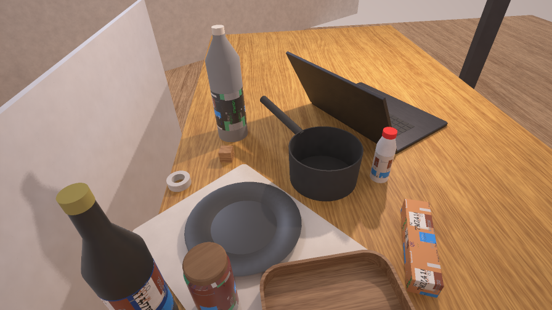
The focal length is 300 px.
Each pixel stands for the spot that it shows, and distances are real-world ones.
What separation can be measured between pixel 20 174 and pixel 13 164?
0.028 meters

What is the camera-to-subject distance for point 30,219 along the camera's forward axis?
70.9 centimetres

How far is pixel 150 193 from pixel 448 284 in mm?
1288

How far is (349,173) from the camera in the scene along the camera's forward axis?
647 millimetres

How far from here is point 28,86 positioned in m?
0.754

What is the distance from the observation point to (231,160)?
2.632ft

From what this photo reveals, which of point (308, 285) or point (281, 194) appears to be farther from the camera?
point (281, 194)

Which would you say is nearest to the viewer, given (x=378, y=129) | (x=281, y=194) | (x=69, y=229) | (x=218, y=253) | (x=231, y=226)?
(x=218, y=253)

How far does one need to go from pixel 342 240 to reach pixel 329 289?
108 millimetres

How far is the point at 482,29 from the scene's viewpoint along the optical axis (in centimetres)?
158.4

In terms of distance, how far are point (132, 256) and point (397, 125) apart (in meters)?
0.785

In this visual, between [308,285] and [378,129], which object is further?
[378,129]

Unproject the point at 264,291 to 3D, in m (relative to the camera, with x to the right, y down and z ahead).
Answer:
(-0.020, 0.237, 0.523)

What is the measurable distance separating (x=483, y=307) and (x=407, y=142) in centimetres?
44.2

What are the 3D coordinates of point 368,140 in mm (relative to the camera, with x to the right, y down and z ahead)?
(266, -42, 864)

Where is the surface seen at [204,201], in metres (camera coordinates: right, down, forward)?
(-0.160, 0.105, 0.678)

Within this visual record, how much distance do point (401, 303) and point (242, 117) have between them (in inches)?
22.95

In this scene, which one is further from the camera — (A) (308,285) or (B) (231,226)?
(B) (231,226)

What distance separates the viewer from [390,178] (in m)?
0.739

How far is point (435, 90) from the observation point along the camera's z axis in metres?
1.088

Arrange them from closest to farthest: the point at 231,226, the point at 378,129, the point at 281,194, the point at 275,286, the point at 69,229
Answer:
the point at 275,286, the point at 231,226, the point at 281,194, the point at 378,129, the point at 69,229

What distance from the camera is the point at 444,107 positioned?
992 mm

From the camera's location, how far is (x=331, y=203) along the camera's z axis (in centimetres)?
68.3
